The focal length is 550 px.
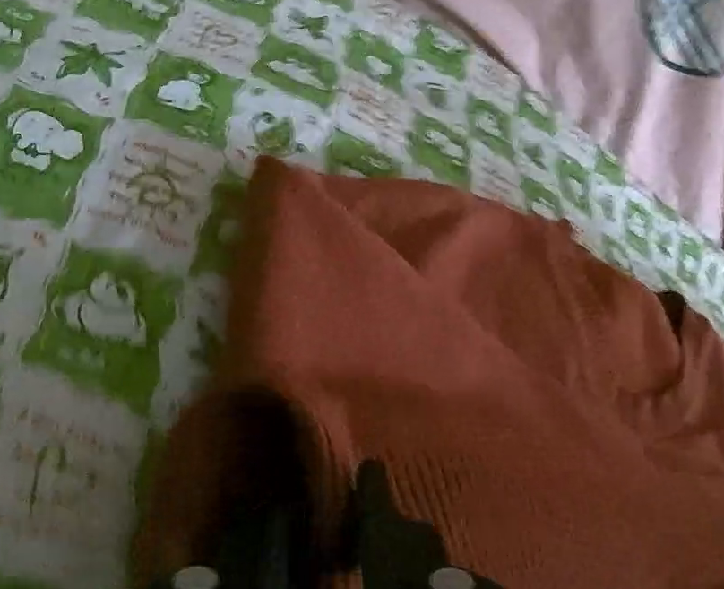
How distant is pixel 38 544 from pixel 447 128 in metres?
0.264

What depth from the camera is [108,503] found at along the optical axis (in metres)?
0.117

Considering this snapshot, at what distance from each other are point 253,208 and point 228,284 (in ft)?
0.083

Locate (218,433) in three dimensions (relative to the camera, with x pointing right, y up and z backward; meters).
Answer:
(-0.034, -0.033, -0.126)

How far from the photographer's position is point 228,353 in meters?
0.143

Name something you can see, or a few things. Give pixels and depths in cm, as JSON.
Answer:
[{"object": "orange knitted garment", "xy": [468, 359], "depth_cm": 18.8}]

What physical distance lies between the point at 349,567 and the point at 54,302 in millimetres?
103

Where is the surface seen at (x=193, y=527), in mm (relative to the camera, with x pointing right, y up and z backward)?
(-38, -53, -114)

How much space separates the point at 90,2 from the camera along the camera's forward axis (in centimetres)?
18.9

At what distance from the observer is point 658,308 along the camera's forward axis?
0.995ft

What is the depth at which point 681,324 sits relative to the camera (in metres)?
0.327

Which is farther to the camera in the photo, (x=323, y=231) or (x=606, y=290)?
(x=606, y=290)

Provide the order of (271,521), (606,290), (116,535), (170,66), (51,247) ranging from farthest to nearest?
(606,290)
(170,66)
(51,247)
(116,535)
(271,521)

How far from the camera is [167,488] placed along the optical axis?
122 millimetres

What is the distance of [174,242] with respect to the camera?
164mm

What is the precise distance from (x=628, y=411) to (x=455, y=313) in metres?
0.140

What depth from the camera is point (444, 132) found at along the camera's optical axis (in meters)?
0.283

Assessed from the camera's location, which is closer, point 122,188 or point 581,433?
point 122,188
